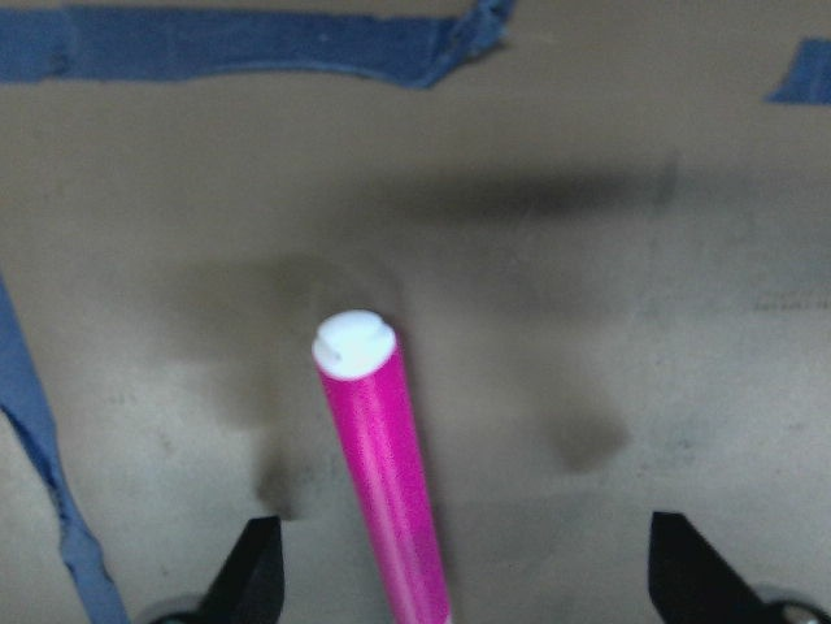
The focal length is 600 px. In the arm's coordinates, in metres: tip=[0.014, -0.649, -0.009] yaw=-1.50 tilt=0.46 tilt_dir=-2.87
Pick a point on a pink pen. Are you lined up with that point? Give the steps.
Pink pen: at (378, 468)
Going straight down, the gripper lands at: (463, 534)
Offset right in the picture ≈ -0.022 m
Offset up in the picture ≈ 0.045 m
Picture right, in the arm's axes = (cos(yaw), sin(yaw)) = (cos(-1.50), sin(-1.50)) = (0.071, -0.997)
Picture up, in the arm's axes = (-sin(yaw), cos(yaw)) = (0.997, 0.071)
Move = offset right × picture right + offset up × picture up = -0.022 × (0.071, -0.997) + 0.045 × (0.997, 0.071) = (0.043, 0.025) m
New position = tip + move = (0.014, -0.649) + (0.043, 0.025) = (0.057, -0.624) m
Distance to move = √(0.043² + 0.025²) = 0.050 m
Lined up (within 0.02 m)? 0.050 ≥ 0.02, so no
